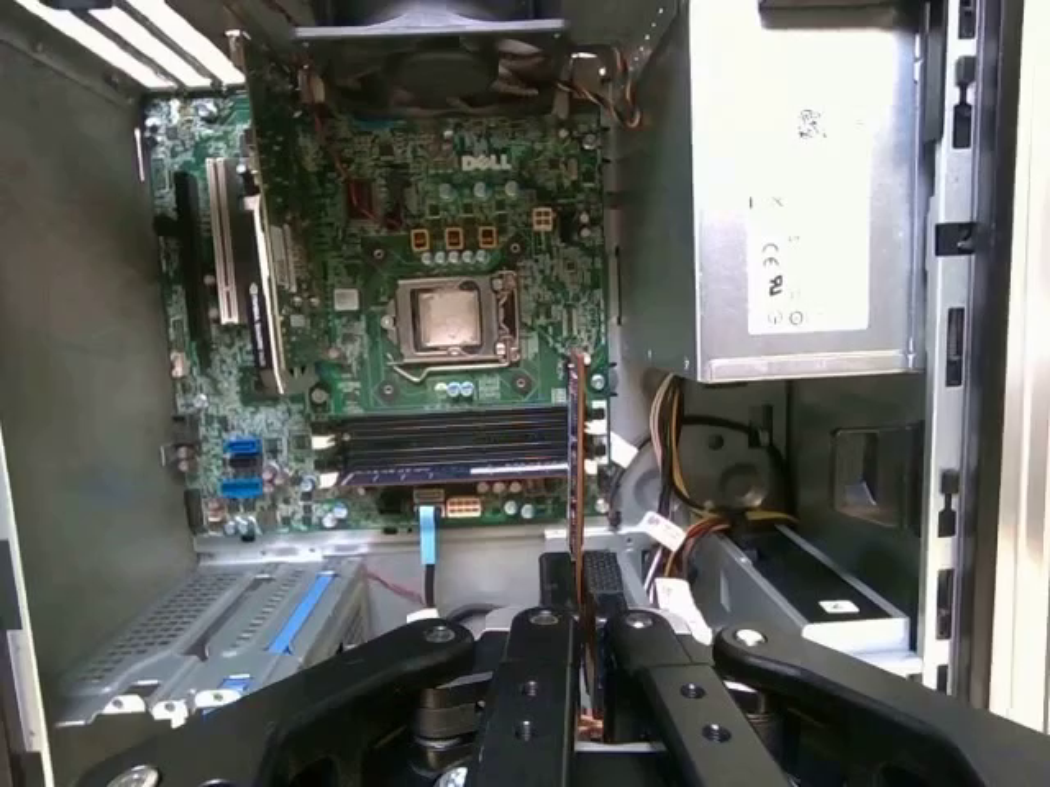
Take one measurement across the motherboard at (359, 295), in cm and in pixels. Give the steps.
True size ≈ 24.3 cm
Edges: (166, 305), (605, 283)
Apparent size = √((605 − 166)² + (305 − 283)²) = 440 px
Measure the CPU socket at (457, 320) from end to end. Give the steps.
True size ≈ 7.4 cm
Edges: (383, 323), (517, 319)
Apparent size = √((517 − 383)² + (323 − 319)²) = 134 px
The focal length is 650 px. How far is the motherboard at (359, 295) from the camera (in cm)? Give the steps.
Depth = focal length × true size / apparent size = 650 × 24.3 / 440 = 35.9 cm
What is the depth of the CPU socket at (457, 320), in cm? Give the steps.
Depth = focal length × true size / apparent size = 650 × 7.4 / 134 = 35.9 cm
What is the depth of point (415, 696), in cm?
10.3
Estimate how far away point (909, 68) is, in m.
0.215
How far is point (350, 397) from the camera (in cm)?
36.6
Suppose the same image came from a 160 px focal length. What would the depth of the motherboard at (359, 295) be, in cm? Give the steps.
Depth = focal length × true size / apparent size = 160 × 24.3 / 440 = 8.8 cm
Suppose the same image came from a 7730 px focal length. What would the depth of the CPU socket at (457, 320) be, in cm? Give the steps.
Depth = focal length × true size / apparent size = 7730 × 7.4 / 134 = 426.9 cm
